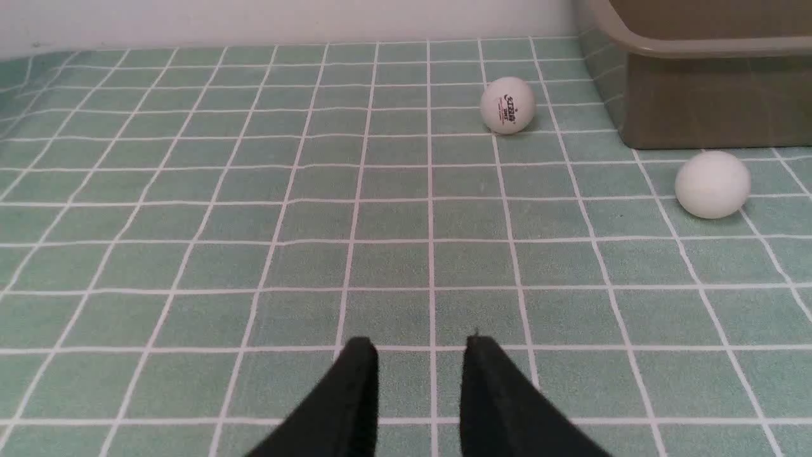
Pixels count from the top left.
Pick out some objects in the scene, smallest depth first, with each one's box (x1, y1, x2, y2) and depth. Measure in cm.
1. white ball: [675, 151, 751, 219]; 33.1 cm
2. brown plastic bin: [575, 0, 812, 149]; 34.6 cm
3. white ball: [480, 77, 535, 134]; 40.2 cm

